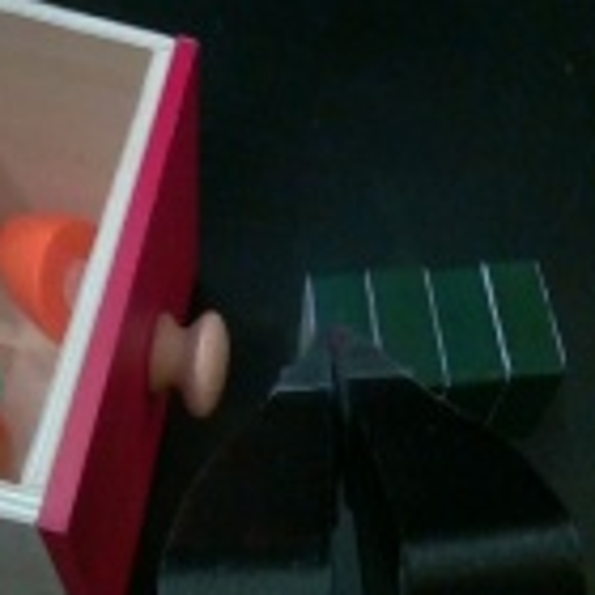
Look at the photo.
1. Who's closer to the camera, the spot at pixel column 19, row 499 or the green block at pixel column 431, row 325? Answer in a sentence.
The spot at pixel column 19, row 499 is in front.
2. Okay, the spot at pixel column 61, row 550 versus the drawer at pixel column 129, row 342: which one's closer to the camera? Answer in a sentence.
The spot at pixel column 61, row 550 sits closer.
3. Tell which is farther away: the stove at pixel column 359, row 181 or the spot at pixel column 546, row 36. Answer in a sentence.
I don't see any stove in this image.
